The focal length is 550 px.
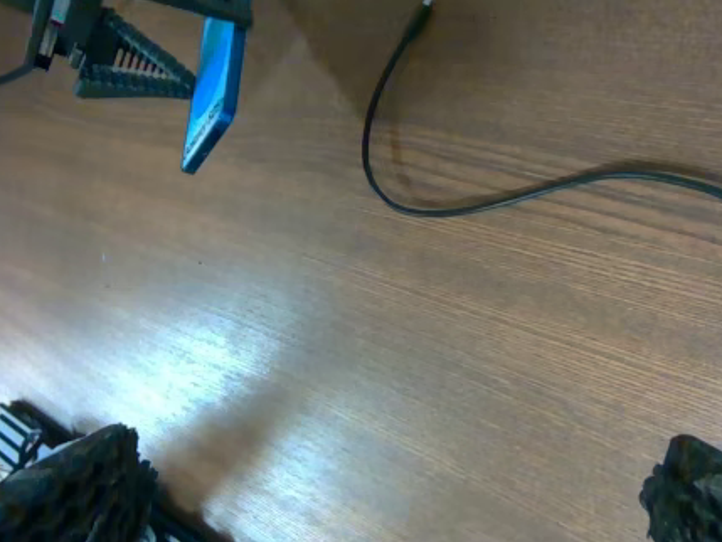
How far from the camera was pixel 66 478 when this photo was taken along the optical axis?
3.12 inches

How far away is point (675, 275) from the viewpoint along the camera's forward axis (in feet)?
0.92

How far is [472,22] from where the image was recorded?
349 millimetres

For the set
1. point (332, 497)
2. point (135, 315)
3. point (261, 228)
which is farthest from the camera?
point (135, 315)

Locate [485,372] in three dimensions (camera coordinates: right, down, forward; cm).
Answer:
(7.9, 6.4, 34.0)

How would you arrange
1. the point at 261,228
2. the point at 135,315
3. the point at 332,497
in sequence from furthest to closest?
the point at 135,315
the point at 261,228
the point at 332,497

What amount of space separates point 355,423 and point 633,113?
0.27 metres

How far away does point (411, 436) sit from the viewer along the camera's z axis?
369mm

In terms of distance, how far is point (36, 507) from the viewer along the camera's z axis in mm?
73

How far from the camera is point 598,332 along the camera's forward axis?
0.992 ft

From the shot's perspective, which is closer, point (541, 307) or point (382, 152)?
point (541, 307)

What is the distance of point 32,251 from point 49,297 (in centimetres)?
6.4

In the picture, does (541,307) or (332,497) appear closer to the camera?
(541,307)

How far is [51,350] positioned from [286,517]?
352mm

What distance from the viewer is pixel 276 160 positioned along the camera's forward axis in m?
0.44

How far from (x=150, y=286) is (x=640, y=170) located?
0.43 metres

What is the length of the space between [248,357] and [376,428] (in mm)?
129

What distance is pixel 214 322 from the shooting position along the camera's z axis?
478 mm

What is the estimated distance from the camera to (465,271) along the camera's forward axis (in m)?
0.35

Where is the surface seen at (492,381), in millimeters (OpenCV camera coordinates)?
(82, 69, 337)

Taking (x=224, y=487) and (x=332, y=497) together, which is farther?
(x=224, y=487)

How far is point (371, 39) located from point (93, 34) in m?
0.18

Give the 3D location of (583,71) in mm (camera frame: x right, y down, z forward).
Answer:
(131, -117, 308)
